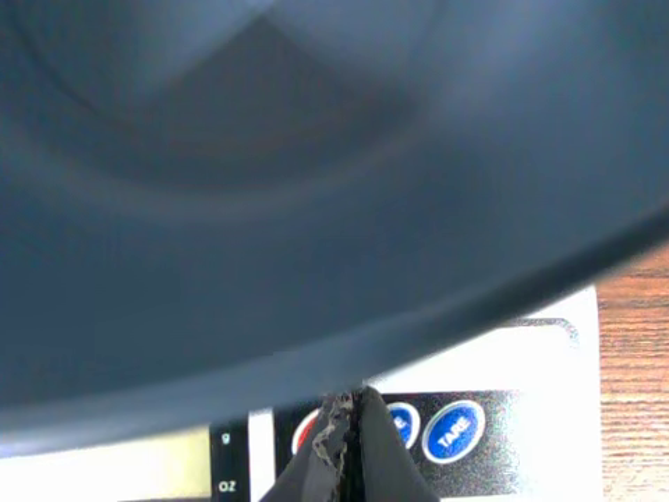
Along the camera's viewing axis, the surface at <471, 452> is 3.9 inches out.
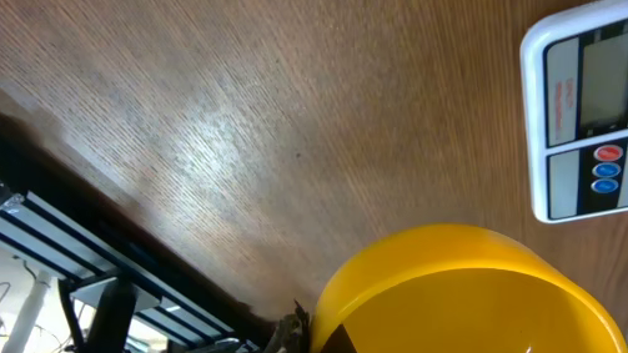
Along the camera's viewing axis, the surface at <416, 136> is 9.1 inches out.
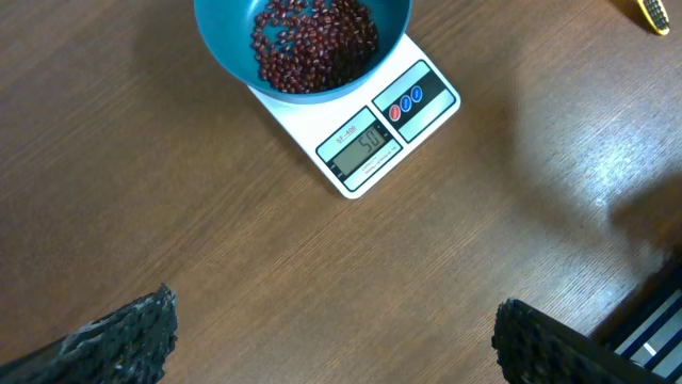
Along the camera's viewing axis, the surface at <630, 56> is 14.3 inches out.
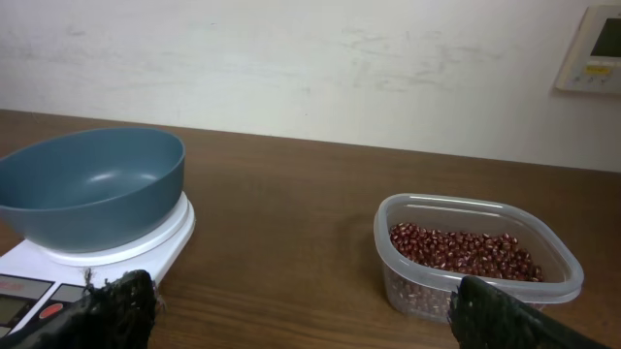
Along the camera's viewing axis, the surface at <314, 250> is 14.1 inches out.
